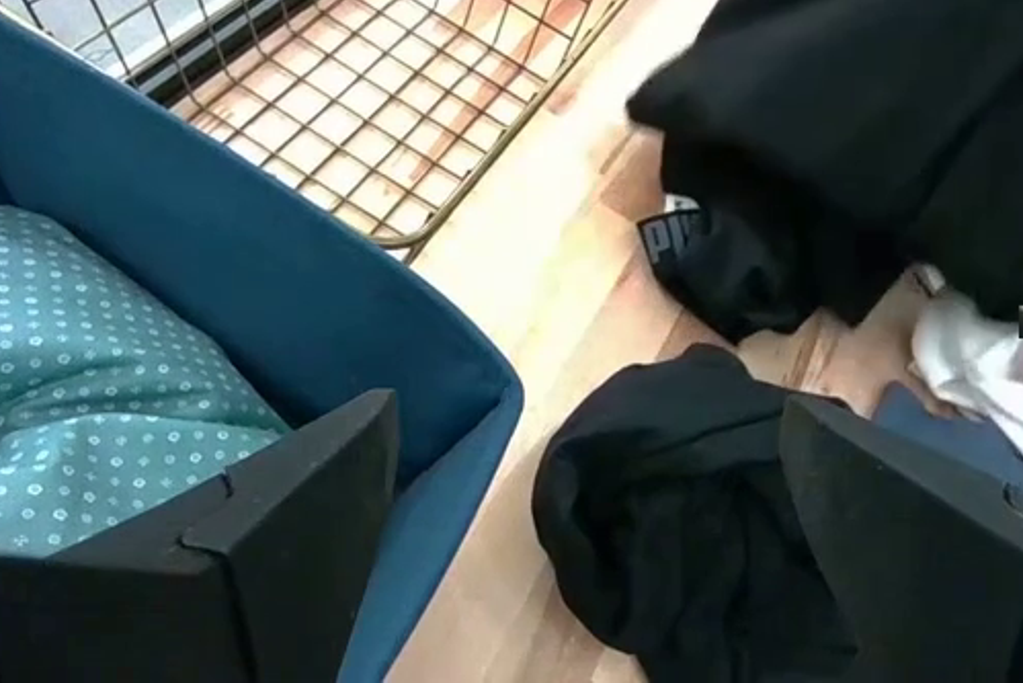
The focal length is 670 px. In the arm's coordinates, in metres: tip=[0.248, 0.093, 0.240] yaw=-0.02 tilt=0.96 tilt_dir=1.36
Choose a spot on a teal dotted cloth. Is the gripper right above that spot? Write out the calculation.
Teal dotted cloth: pixel (56, 355)
Going straight down, the gripper lands at: (422, 643)
Error right in the image ≈ -0.149 m
Error up in the image ≈ 0.075 m
Image right, in the arm's axes = (cos(yaw), sin(yaw)) = (cos(-0.02), sin(-0.02)) = (1.000, -0.020)
Image up, in the arm's axes = (-sin(yaw), cos(yaw)) = (0.020, 1.000)
Move = error right × image right + error up × image up = -0.149 × (1.000, -0.020) + 0.075 × (0.020, 1.000) = (-0.147, 0.078) m
Target = tip + move = (0.248, 0.093) + (-0.147, 0.078) = (0.101, 0.171) m
Distance to move = √((-0.147)² + 0.078²) = 0.166 m
Lined up (within 0.02 m)? 0.166 ≥ 0.02, so no
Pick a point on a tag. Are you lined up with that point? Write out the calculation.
Tag: pixel (683, 204)
Going straight down, the gripper lands at: (422, 643)
Error right in the image ≈ 0.147 m
Error up in the image ≈ 0.269 m
Image right, in the arm's axes = (cos(yaw), sin(yaw)) = (cos(-0.02), sin(-0.02)) = (1.000, -0.020)
Image up, in the arm's axes = (-sin(yaw), cos(yaw)) = (0.020, 1.000)
Move = error right × image right + error up × image up = 0.147 × (1.000, -0.020) + 0.269 × (0.020, 1.000) = (0.152, 0.266) m
Target = tip + move = (0.248, 0.093) + (0.152, 0.266) = (0.400, 0.359) m
Distance to move = √(0.152² + 0.266²) = 0.306 m
Lined up (within 0.02 m)? 0.306 ≥ 0.02, so no
